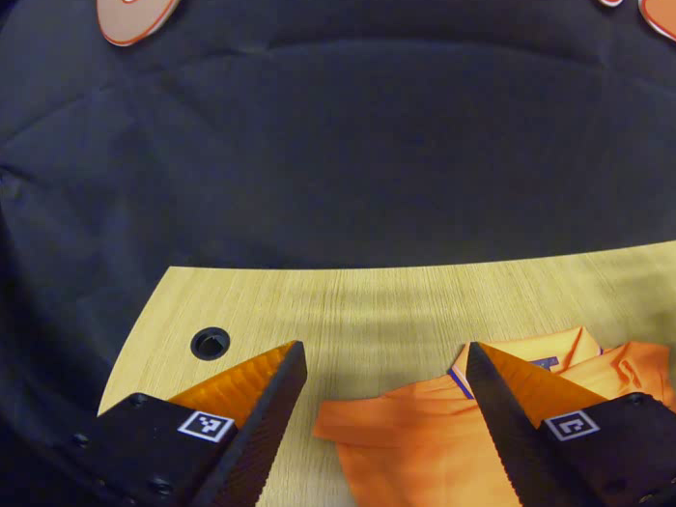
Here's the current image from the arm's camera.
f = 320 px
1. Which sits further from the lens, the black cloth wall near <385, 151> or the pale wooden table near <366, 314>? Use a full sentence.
Ranking the pale wooden table near <366, 314> and the black cloth wall near <385, 151> by depth, the farther comes out as the pale wooden table.
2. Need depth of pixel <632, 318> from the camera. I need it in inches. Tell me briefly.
Measured from the camera, pixel <632, 318> is 10.2 in away.
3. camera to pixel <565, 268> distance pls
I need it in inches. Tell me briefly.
Pixel <565, 268> is at a depth of 14.2 in.
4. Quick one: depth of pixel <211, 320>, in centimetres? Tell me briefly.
Along the camera's viewing axis, pixel <211, 320> is 40.3 cm out.
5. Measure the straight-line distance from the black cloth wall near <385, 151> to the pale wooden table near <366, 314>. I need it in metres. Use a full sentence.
The distance separating the black cloth wall near <385, 151> and the pale wooden table near <366, 314> is roughly 0.219 m.
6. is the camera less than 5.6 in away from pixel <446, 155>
no
